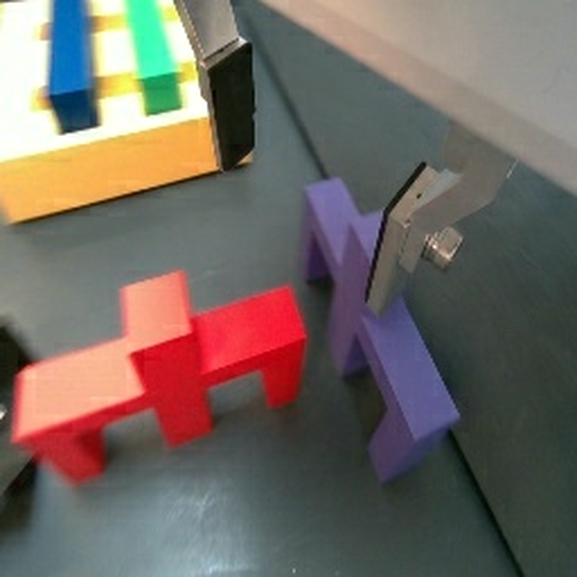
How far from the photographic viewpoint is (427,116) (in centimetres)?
29.9

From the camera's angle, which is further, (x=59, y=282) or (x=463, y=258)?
(x=59, y=282)

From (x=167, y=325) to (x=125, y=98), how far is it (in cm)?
24.0

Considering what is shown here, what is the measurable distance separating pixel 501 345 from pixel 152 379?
0.733ft

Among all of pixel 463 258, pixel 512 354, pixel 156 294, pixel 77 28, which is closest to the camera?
pixel 156 294

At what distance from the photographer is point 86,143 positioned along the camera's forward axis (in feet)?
0.987

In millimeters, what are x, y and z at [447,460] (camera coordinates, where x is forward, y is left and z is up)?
(248, -117, -92)

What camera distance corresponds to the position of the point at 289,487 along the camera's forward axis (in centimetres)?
23.3

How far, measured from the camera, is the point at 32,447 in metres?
0.180

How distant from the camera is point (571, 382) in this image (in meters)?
0.210

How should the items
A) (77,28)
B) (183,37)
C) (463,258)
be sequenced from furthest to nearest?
1. (183,37)
2. (77,28)
3. (463,258)

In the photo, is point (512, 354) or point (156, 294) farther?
point (512, 354)

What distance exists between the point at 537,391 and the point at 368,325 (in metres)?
0.113

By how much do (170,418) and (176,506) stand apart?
4.7 cm

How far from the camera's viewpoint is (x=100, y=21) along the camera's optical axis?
407mm

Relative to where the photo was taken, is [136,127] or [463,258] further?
[136,127]

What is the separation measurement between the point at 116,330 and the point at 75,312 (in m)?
0.037

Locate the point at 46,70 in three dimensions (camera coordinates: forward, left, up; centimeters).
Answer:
(29.5, 20.0, 13.8)

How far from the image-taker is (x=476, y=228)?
0.851ft

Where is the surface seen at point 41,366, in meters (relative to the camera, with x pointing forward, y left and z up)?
(0.190, 0.131, -0.032)

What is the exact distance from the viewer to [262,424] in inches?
9.91

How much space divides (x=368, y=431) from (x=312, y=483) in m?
0.051

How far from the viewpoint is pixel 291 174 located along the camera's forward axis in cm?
37.7
